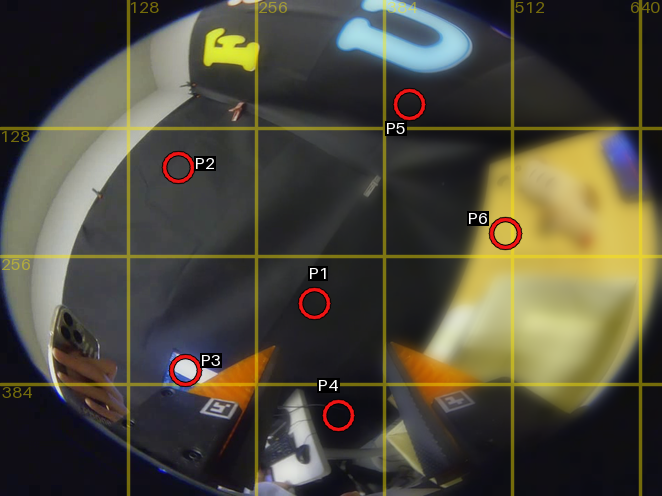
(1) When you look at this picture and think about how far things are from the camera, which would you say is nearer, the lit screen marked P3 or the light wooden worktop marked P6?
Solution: The light wooden worktop
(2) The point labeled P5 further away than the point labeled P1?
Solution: No
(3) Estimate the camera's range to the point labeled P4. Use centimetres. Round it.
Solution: ~75cm
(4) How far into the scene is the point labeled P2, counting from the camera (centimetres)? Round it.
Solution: ~74cm
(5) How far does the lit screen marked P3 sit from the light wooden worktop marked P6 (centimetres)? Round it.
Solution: ~101cm
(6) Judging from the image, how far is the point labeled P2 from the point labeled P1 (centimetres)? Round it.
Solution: ~86cm
